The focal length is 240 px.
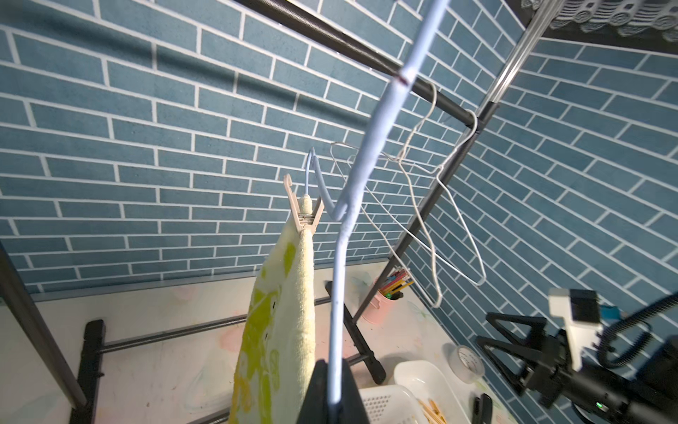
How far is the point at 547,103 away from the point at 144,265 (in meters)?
1.136

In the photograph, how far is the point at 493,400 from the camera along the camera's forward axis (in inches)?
28.00

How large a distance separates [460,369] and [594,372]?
19.09 inches

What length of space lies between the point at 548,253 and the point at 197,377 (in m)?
0.930

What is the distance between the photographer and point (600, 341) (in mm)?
279

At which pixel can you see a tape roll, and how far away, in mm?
(465,362), 770 mm

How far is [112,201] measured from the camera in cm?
46.1

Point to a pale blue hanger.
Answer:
(369, 146)

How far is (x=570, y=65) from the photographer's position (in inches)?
24.72

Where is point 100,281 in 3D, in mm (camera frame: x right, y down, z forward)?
(-530, 115, 543)

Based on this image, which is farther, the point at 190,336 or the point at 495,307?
the point at 495,307

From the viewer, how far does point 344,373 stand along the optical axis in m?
0.083

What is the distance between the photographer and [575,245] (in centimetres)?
62.2

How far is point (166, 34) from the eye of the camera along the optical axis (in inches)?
14.27

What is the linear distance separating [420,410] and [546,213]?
23.76 inches

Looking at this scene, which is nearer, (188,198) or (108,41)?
(108,41)

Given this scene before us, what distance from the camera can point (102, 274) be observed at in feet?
1.756

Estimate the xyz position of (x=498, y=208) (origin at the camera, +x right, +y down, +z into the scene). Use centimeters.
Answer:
(53.8, -5.6, 76.6)

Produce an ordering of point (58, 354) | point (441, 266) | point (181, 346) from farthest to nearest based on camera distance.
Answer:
point (441, 266) > point (181, 346) > point (58, 354)
